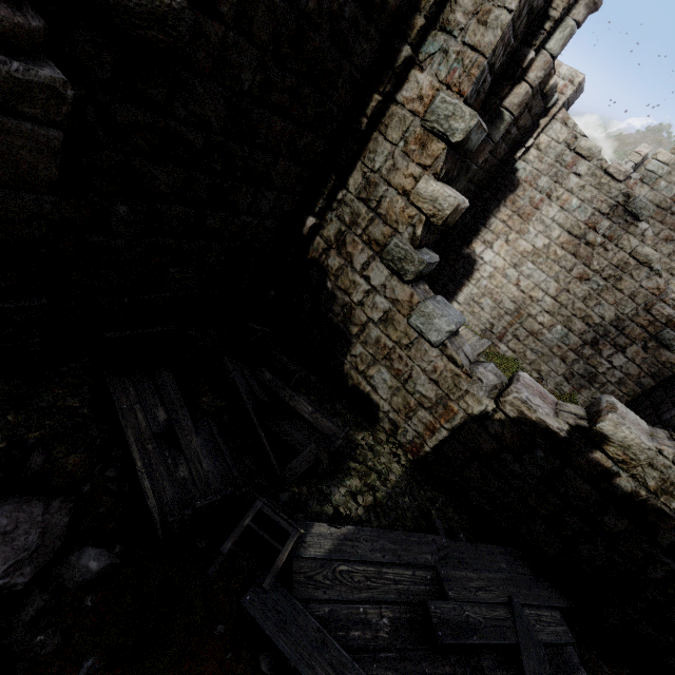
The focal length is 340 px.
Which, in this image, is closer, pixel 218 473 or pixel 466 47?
pixel 218 473

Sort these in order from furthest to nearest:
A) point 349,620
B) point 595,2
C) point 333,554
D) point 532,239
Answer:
point 532,239 > point 595,2 > point 333,554 > point 349,620

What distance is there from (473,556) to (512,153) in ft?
41.4

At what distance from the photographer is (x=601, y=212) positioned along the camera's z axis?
1109 cm

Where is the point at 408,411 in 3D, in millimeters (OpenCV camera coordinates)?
(1254, 1310, 5945)

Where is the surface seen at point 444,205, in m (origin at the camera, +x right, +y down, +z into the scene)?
(1.57, -1.94, 4.95)

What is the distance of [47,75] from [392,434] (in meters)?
6.05

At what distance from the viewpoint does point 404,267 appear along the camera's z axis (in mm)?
5398

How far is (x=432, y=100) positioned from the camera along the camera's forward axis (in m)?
4.79

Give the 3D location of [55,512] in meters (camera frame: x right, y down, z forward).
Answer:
(-2.47, 1.53, 2.96)

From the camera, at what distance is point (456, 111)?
15.2ft

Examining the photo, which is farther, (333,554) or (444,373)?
(444,373)

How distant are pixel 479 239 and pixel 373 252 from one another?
9.26 meters

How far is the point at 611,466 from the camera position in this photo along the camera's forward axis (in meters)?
4.52

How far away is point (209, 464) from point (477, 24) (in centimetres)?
642

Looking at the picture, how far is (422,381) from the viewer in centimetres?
569

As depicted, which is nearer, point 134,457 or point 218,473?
point 134,457

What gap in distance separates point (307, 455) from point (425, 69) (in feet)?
18.6

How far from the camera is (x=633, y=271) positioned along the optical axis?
36.0 feet

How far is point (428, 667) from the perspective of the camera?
345 cm

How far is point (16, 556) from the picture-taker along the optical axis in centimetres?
253

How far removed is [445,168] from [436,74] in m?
1.21

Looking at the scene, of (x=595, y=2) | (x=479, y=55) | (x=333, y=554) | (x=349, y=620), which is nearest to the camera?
(x=349, y=620)
